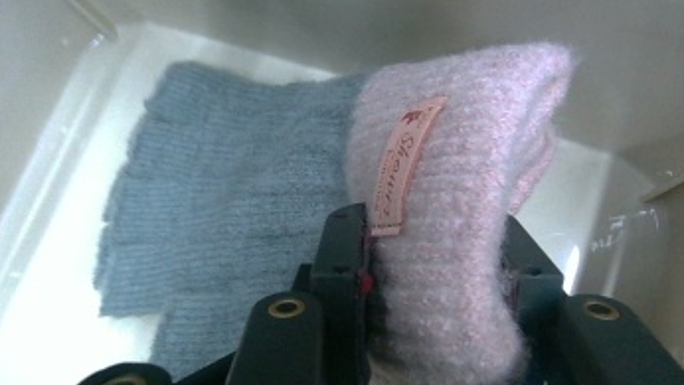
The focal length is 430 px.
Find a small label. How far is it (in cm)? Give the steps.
Pixel: (402, 154)
Opposite edges: (376, 236), (425, 100)
Apparent span = √((425 − 376)² + (236 − 100)²) = 145 px
True span ≈ 3.1 cm
Depth = focal length × true span ÷ apparent span = 430 × 3.1 ÷ 145 = 9.2 cm
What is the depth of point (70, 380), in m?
0.162
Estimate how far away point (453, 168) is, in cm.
8.3
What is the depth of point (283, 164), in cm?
12.2
